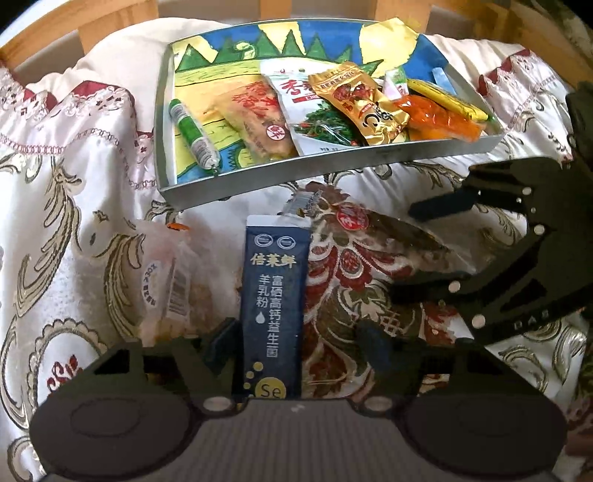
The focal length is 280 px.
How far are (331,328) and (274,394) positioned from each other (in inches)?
2.08

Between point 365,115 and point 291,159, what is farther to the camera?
point 365,115

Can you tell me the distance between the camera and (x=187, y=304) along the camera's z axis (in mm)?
128

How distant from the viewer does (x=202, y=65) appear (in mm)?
264

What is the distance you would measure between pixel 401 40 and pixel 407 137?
218mm

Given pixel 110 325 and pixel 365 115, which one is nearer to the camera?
pixel 110 325

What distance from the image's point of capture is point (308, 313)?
0.167 metres

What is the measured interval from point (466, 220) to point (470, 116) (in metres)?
0.116

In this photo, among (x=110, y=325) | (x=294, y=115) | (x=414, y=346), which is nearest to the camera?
(x=414, y=346)

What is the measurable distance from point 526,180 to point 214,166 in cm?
22.0

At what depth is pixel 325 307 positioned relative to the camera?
0.553 ft

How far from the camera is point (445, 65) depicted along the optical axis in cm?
26.1

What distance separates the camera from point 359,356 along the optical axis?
15.5 cm

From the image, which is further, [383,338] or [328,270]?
[328,270]

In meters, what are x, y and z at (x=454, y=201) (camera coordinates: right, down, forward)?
(0.120, -0.044, 0.185)

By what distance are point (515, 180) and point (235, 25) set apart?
0.358 meters

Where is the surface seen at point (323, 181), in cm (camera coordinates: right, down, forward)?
(2.0, -6.2, 21.6)

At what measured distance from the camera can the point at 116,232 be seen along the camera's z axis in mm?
156

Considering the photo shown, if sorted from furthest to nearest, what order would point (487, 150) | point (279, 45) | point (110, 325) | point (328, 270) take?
point (279, 45) > point (487, 150) > point (328, 270) > point (110, 325)

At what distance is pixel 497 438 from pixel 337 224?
0.552ft

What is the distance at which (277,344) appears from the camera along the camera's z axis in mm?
147

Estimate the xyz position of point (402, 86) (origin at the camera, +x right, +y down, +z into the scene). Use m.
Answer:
(0.116, -0.192, 0.249)

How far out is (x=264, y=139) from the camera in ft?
0.650
